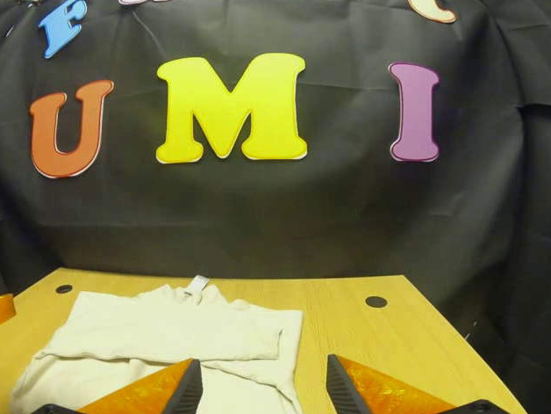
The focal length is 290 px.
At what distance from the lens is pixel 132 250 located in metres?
0.729

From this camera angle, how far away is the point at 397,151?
0.672 meters

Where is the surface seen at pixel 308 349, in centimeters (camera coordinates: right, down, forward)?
(6.2, 28.9, 44.4)

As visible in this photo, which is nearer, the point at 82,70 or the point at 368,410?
the point at 368,410

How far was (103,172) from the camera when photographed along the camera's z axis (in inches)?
26.02

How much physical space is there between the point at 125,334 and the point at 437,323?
0.639 metres

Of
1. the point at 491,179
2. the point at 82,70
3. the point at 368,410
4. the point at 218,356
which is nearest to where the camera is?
the point at 368,410

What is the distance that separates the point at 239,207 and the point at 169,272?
1.027ft

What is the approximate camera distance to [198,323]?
0.474 metres

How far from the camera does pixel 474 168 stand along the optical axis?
0.672m

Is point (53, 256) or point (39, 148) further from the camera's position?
point (53, 256)

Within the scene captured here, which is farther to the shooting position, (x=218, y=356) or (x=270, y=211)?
(x=270, y=211)

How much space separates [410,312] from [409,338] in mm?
109

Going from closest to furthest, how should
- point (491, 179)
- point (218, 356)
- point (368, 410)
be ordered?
1. point (368, 410)
2. point (218, 356)
3. point (491, 179)

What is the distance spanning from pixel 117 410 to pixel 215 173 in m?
0.640

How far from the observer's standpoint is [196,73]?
62.9 cm

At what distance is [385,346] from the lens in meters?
0.434

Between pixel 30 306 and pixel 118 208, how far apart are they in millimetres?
418

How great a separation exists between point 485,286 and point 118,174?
3.938ft

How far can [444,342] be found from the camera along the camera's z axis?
16.37 inches

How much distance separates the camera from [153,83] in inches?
24.74

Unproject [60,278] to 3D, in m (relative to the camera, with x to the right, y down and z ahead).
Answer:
(-0.711, 0.245, 0.696)

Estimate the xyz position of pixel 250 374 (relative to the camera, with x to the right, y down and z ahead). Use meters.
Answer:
(-0.037, 0.290, 0.360)
